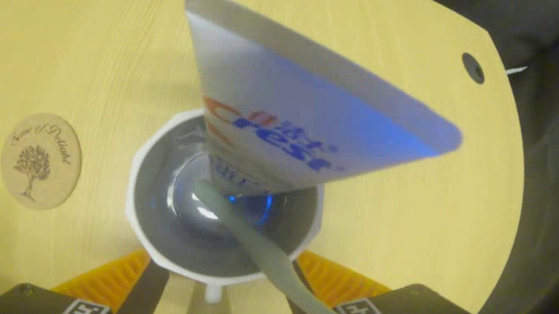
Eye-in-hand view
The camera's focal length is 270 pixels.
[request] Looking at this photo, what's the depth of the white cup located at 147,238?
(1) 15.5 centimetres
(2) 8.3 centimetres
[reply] (2)
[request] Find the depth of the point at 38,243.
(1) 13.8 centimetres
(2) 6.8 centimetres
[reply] (1)
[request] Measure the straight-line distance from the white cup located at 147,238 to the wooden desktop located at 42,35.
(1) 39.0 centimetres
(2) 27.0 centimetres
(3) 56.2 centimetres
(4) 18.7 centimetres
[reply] (2)
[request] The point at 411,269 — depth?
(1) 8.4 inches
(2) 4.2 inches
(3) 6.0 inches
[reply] (1)
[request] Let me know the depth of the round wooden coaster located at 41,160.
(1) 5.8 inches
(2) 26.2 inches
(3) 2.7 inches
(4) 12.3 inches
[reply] (1)
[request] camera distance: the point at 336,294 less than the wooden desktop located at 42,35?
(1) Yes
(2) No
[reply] (1)
